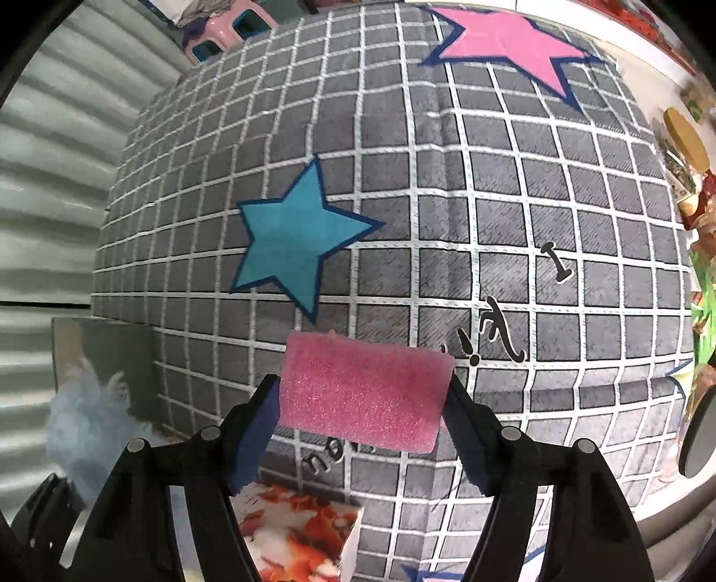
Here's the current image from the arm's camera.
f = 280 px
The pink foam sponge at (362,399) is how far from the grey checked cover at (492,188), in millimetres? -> Roughly 164 mm.
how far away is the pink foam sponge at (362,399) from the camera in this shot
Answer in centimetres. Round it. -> 10 cm.
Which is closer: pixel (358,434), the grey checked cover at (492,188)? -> Pretty sure it's pixel (358,434).
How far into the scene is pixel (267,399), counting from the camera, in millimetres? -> Roughly 97 mm.
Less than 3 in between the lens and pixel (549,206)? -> no
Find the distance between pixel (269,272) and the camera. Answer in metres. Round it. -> Looks like 0.21 m.
